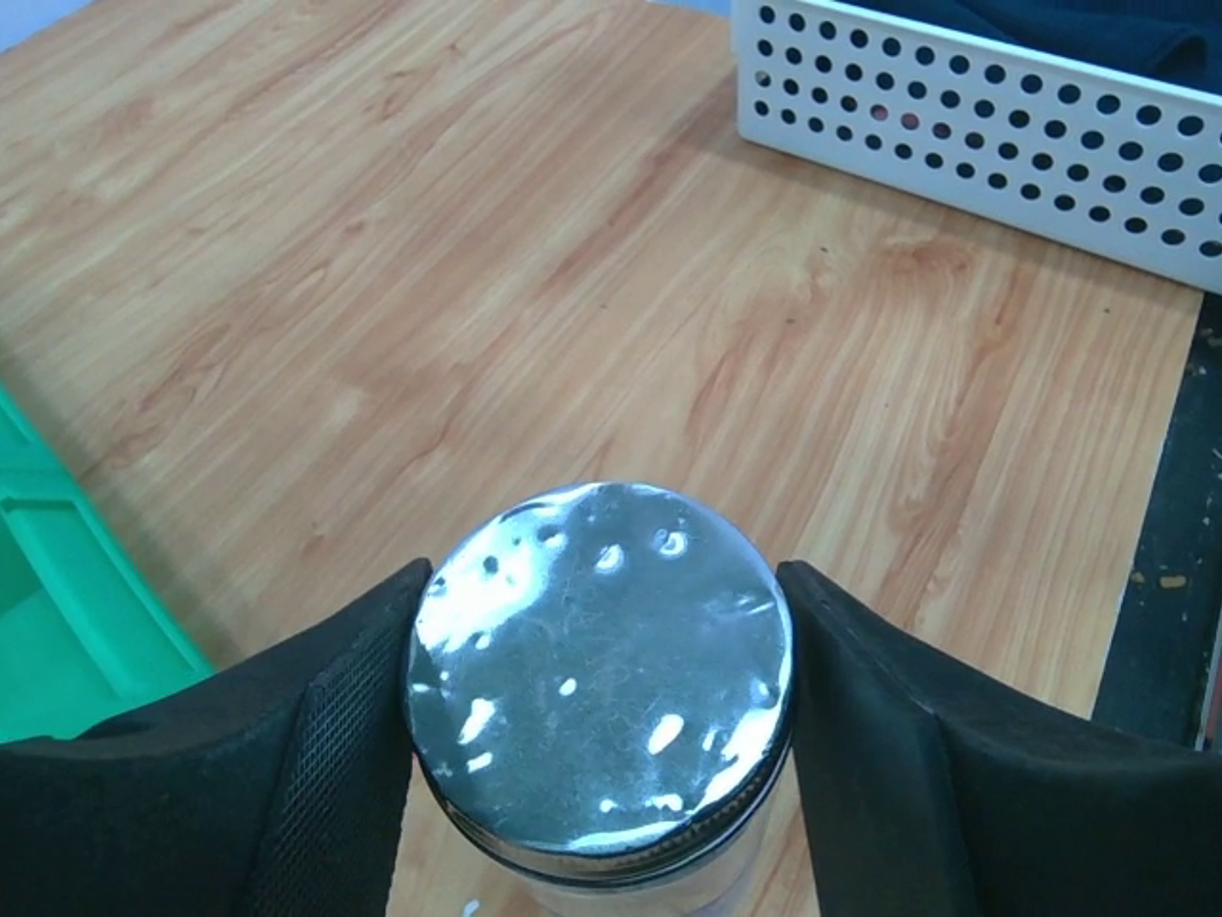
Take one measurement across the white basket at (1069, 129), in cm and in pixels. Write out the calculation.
Physical size ≈ 7.6 cm
Edges: (1044, 236), (1085, 66)
Size in pixels = √((1085 − 1044)² + (236 − 66)²) = 175 px
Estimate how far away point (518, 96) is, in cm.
47.1
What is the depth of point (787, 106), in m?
0.40
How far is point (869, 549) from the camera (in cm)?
29.1
